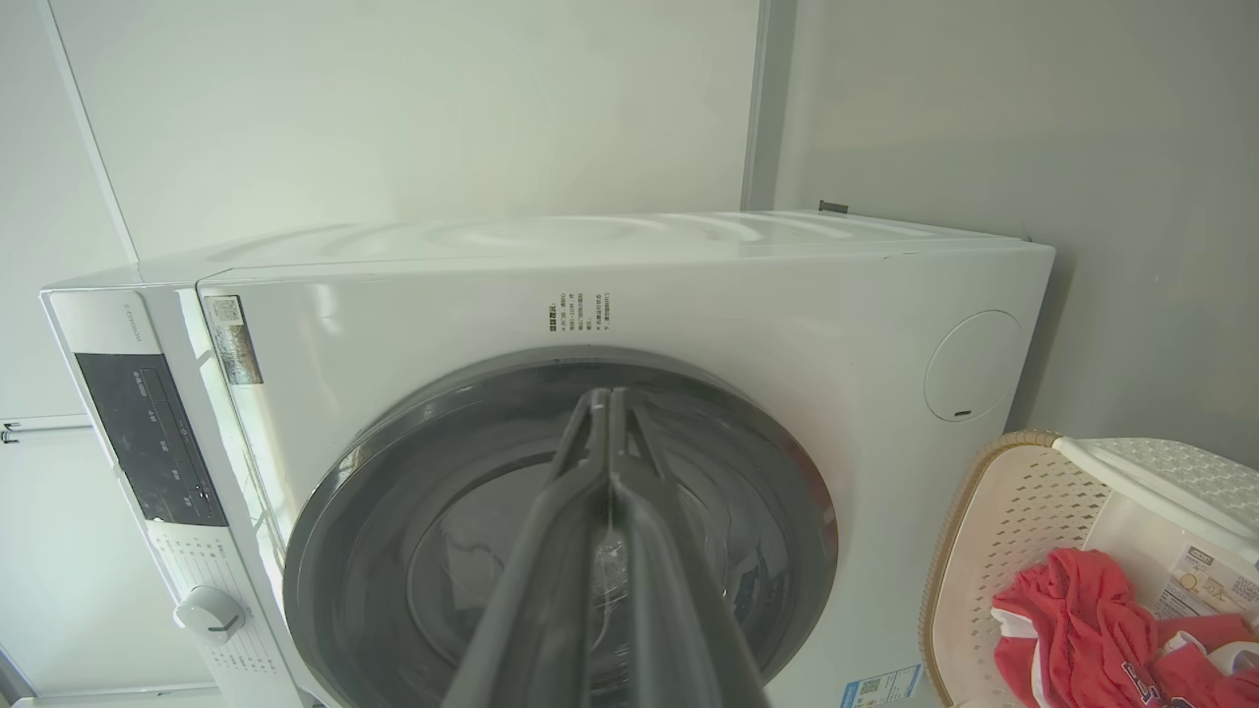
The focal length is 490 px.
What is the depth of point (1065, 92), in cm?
42.4
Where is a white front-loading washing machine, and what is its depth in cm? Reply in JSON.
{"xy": [837, 409], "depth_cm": 44.1}
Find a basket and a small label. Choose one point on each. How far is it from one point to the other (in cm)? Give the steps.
Basket: at (1121, 512), depth ≈ 39.4 cm
Small label: at (578, 311), depth ≈ 35.4 cm
Gap in the image plane ≈ 47.9 cm
Depth gap = 39.4 − 35.4 = 4.0 cm
Straight-line distance = √(gap in the image plane² + depth gap²) = √(47.9² + 4.0²) = 48.1 cm
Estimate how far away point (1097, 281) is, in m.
0.416
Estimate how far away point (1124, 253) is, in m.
0.393
